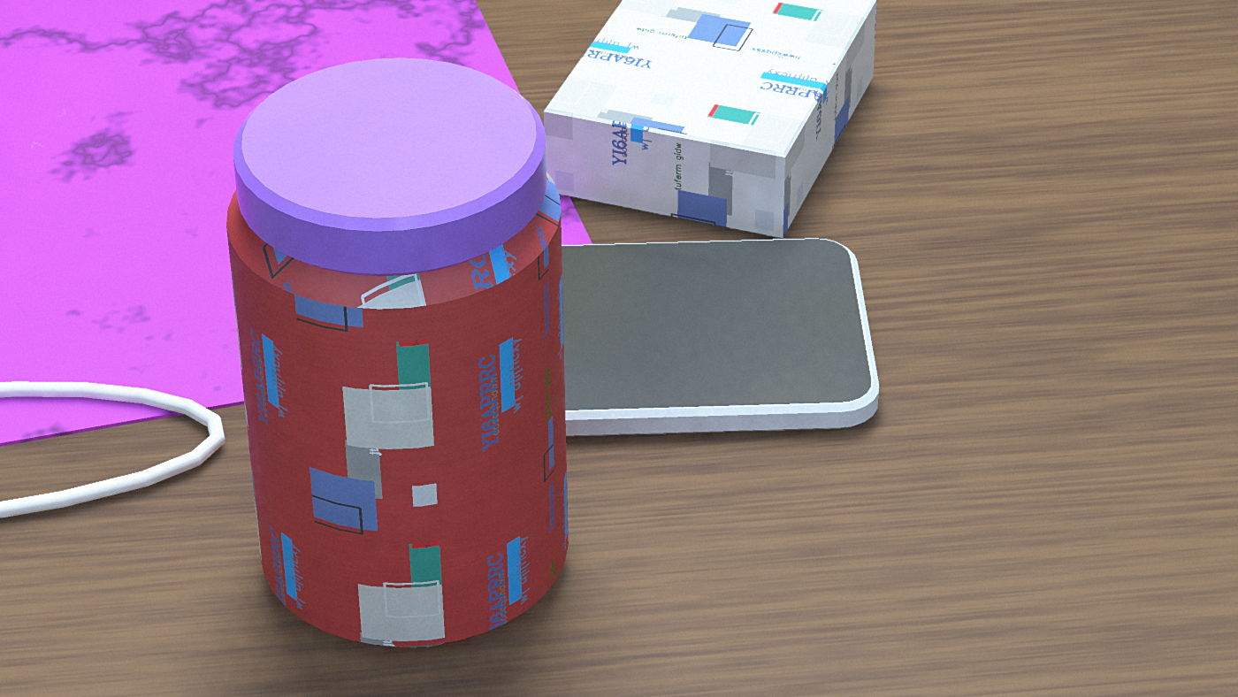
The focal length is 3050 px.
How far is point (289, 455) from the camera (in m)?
0.683
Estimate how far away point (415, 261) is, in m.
0.644
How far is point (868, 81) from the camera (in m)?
0.907
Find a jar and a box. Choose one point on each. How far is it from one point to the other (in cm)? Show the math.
Jar: pixel (401, 349), depth ≈ 65.4 cm
Box: pixel (711, 107), depth ≈ 84.7 cm
Difference in the image plane ≈ 9.9 cm
Depth difference = 84.7 - 65.4 = 19.3 cm
Distance = √(difference in the image plane² + depth difference²) = √(9.9² + 19.3²) = 21.7 cm
